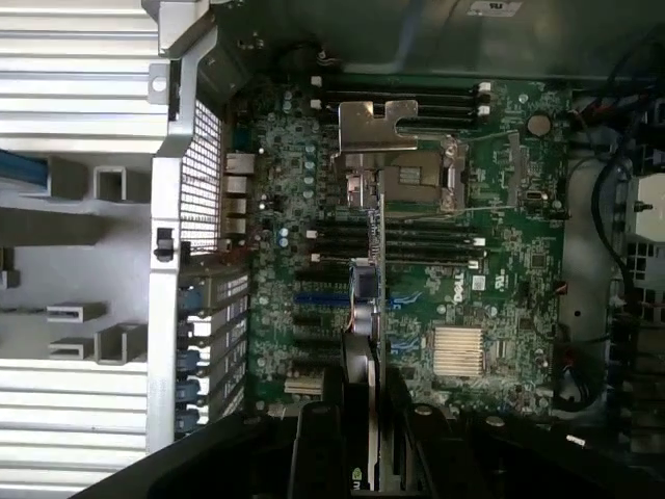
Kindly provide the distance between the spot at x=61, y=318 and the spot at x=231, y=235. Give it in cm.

It's about 18.0 centimetres.

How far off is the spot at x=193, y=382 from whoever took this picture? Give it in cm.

The depth is 26.8 centimetres.

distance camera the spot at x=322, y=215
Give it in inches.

The camera is 14.8 inches from the spot at x=322, y=215.

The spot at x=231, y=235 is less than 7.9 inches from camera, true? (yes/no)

No.

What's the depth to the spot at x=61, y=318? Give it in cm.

The spot at x=61, y=318 sits about 37.8 centimetres away.

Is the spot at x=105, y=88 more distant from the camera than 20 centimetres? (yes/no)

Yes.

